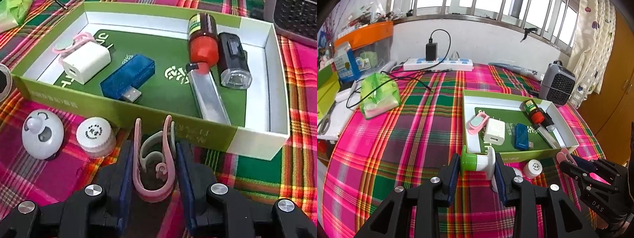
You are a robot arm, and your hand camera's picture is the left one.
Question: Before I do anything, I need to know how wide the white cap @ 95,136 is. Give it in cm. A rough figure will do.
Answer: Around 3 centimetres, I'd say.

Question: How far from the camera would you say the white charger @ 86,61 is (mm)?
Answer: Estimated at 203 millimetres.

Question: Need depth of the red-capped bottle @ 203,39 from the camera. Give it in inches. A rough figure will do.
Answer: Depth: 8 inches.

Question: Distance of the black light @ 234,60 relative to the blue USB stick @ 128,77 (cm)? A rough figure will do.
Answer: Close to 10 centimetres.

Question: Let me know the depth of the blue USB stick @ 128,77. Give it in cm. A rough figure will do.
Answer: The depth is 19 centimetres.

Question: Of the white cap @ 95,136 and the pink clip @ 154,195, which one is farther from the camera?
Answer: The white cap, it's more distant.

